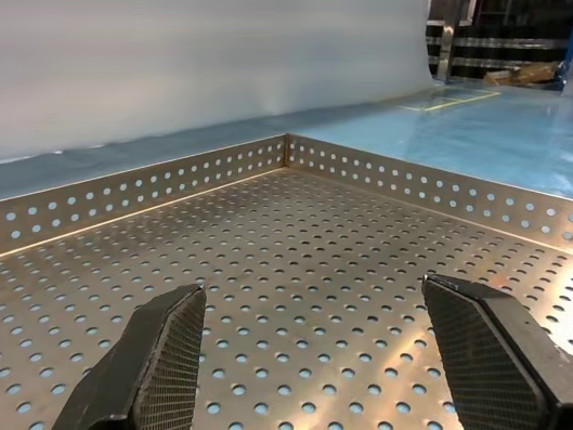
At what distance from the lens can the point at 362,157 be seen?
44.8 centimetres

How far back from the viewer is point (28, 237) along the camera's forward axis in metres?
0.315

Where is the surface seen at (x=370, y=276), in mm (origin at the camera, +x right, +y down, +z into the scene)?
(57, 42, 288)

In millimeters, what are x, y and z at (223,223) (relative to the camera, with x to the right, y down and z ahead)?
(-53, 7, 358)

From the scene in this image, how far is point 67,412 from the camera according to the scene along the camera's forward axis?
2.37 inches

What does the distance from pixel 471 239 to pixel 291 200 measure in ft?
0.525

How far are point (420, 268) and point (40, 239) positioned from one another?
28.5 centimetres

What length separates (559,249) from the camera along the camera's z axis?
1.119 feet

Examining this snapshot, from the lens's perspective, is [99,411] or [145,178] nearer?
[99,411]

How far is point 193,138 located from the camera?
631mm

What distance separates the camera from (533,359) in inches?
2.62

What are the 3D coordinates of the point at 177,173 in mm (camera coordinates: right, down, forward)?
(-104, -39, 405)

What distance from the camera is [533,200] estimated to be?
1.144 feet

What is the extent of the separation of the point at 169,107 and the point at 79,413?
2.106 feet

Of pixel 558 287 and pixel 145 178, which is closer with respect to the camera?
pixel 558 287

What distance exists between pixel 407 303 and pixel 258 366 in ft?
0.348

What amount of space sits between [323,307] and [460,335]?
0.172 meters

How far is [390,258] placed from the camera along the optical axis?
313 mm

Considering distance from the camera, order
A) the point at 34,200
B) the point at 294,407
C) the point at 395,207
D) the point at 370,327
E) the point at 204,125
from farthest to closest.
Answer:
the point at 204,125
the point at 395,207
the point at 34,200
the point at 370,327
the point at 294,407

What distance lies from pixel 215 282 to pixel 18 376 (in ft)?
0.392

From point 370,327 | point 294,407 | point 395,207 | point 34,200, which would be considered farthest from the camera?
point 395,207

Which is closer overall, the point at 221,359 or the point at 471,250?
the point at 221,359

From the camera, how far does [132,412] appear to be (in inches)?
2.35
